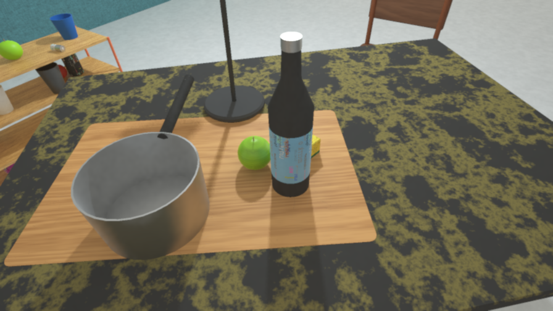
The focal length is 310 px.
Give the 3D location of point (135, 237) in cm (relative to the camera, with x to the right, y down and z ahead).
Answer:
(-21.3, 12.3, 46.4)

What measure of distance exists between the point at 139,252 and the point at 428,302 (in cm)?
44.7

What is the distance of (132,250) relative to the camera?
49.1 centimetres

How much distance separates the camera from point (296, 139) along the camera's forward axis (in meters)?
0.501

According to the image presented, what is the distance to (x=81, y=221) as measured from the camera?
573 mm

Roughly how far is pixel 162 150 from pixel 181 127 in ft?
0.599

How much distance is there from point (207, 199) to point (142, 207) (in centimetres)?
13.1

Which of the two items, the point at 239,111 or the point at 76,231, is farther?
the point at 239,111

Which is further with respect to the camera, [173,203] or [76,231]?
[76,231]

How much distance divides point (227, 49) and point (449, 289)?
0.620m

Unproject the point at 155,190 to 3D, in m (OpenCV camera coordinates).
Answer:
(-0.243, 0.071, 0.617)

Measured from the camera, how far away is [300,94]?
0.465m

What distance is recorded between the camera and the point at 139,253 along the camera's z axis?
1.632ft

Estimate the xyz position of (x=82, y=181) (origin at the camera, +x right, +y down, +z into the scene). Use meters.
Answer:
(-0.323, 0.043, 0.512)

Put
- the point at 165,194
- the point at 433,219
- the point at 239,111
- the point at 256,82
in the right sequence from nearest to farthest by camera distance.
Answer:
the point at 433,219 → the point at 165,194 → the point at 239,111 → the point at 256,82

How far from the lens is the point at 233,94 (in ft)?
2.624

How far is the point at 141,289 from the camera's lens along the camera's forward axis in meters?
0.476

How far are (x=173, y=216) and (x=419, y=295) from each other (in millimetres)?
390

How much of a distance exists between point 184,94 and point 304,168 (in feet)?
0.977

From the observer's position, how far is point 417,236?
1.741ft

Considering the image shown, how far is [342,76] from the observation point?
0.943 meters

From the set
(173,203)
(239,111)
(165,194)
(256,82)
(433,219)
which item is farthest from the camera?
(256,82)

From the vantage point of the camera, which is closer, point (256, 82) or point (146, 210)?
point (146, 210)
